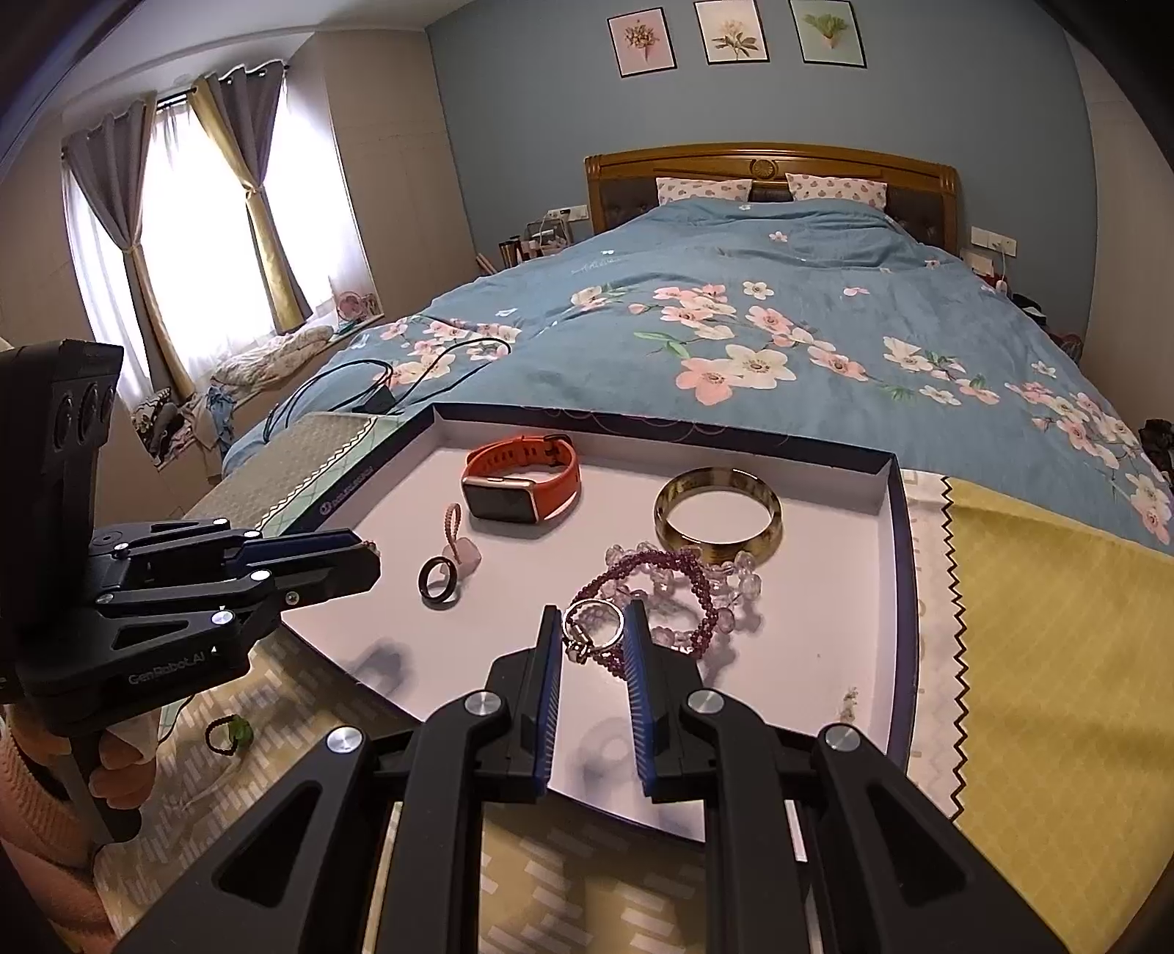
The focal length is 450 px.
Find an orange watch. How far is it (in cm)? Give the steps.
Pixel: (495, 498)
Edges: (461, 484), (580, 476)
Size in pixels = sqrt((580 - 461)^2 + (484 - 476)^2) = 119 px
True size: about 6.2 cm
Distance = focal length * true size / size in pixels = 450 * 6.2 / 119 = 23.4 cm
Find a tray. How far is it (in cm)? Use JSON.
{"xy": [829, 650], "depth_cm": 14.9}
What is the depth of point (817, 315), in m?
0.656
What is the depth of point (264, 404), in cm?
164.7
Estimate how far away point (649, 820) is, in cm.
11.6
